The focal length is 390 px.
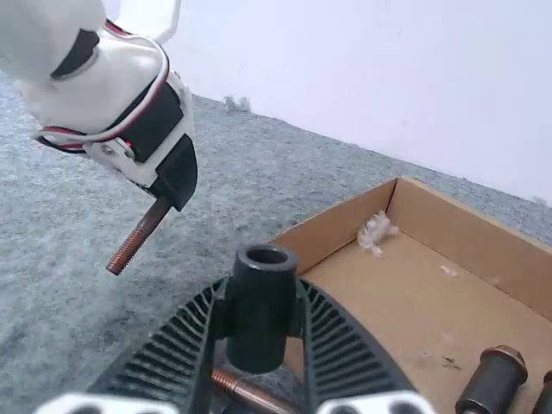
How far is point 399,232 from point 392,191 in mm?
31

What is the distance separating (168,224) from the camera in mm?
267

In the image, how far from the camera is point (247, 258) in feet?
0.367

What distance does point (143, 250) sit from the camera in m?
0.241

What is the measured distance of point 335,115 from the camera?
1.529ft

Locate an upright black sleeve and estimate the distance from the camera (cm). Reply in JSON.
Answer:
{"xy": [258, 323], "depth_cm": 11.1}

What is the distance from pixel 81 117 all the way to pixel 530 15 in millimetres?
364

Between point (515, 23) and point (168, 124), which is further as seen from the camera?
point (515, 23)

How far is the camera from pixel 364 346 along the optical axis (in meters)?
0.090

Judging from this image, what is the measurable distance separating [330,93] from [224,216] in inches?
9.57

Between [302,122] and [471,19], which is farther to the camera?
[302,122]

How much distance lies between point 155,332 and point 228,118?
0.425 m

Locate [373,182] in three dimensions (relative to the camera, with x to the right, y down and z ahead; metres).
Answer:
(0.085, -0.025, 0.379)

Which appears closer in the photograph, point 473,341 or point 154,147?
point 154,147

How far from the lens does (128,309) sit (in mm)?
200

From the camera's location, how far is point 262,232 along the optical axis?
27.3 centimetres

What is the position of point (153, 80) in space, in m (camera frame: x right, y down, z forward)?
(-0.053, -0.051, 0.157)

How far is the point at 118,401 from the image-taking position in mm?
72
